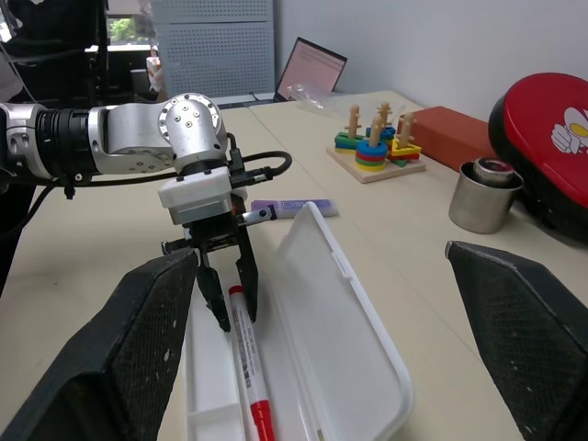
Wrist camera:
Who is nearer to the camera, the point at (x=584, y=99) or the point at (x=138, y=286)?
The point at (x=138, y=286).
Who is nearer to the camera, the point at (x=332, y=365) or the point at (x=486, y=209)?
The point at (x=332, y=365).
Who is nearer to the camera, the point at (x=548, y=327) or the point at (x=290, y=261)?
The point at (x=548, y=327).
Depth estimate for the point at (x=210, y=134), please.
30.8 centimeters.
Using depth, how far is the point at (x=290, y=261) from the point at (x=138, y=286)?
28.2 centimeters.
